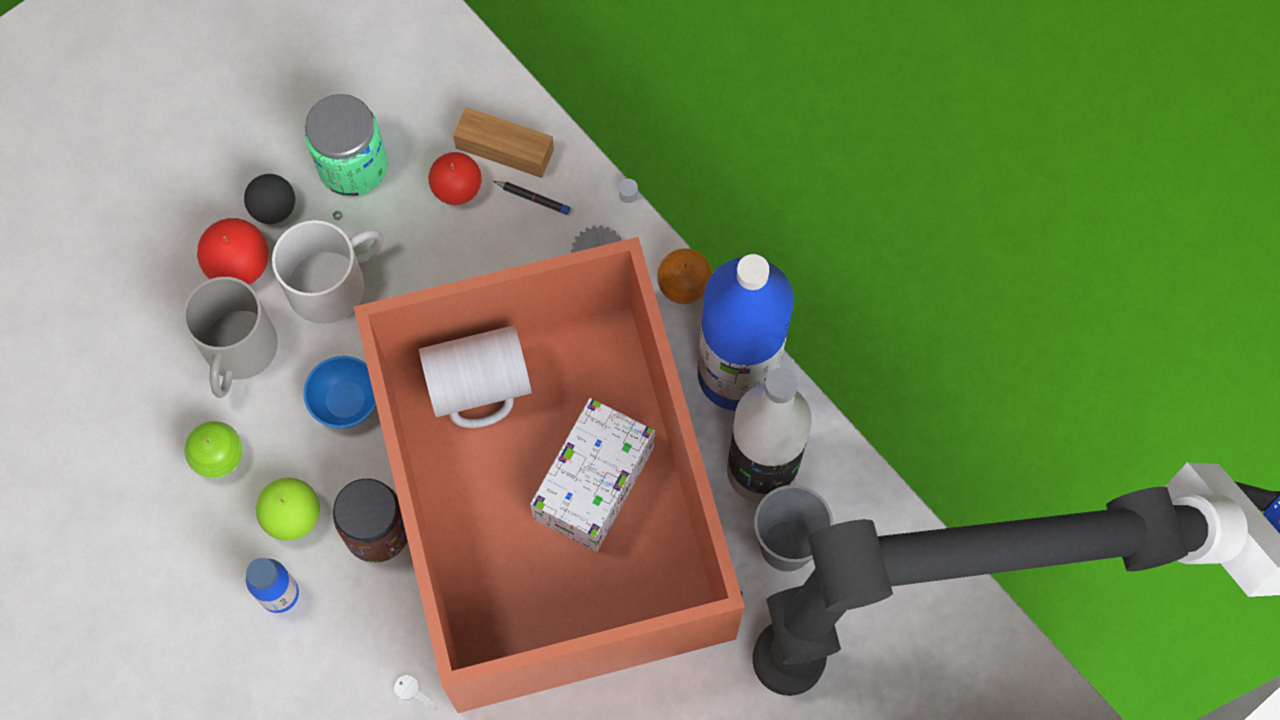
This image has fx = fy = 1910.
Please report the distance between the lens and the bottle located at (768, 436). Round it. 1.9 m or so.
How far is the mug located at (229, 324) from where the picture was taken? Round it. I'd estimate 2.1 m.
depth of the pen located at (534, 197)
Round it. 2.2 m from the camera.
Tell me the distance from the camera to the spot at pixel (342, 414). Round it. It's about 2.1 m away.
